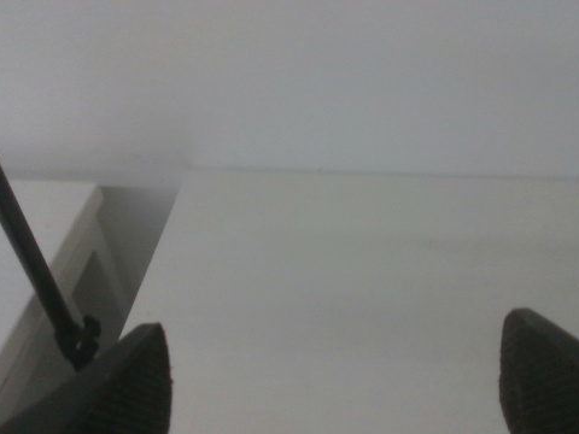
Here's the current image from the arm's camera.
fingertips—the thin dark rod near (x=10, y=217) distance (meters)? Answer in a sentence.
It's 0.408 metres.
